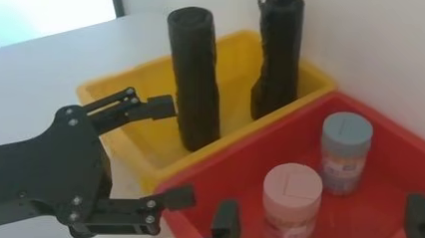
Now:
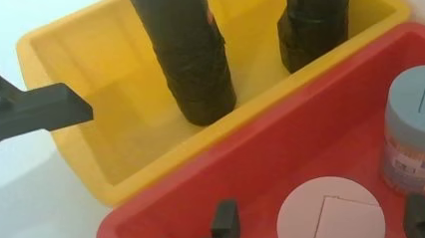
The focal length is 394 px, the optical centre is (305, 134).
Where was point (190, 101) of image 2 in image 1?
[193, 133]
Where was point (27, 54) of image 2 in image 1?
[84, 95]
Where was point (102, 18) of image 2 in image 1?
[132, 77]
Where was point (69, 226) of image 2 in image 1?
hidden
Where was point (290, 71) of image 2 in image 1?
[256, 118]
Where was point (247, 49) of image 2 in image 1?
[226, 107]
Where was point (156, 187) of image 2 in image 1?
[185, 172]
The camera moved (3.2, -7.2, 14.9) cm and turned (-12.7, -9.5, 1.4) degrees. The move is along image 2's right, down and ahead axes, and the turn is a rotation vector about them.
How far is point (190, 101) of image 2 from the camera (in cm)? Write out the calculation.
In image 1: (193, 133)
Lens distortion: small
Corrected for the turn = (193, 133) rotated by (12.7, 9.5, -1.4) degrees = (258, 47)
Parallax in x = 258 - 190 = 68 px
Pixels from centre = 258 - 305 = -47 px
Depth = (focal length * move right - pixels from centre * move ahead) / parallax = (394 * 3.2 - (-47) * 14.9) / 68 = (1260.8 - (-700.3)) / 68 = 1961.1 / 68 = 28.8 cm
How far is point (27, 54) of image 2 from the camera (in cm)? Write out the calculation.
In image 1: (84, 95)
Lens distortion: too large to triangulate
Estimated depth ≈ 27.5 cm
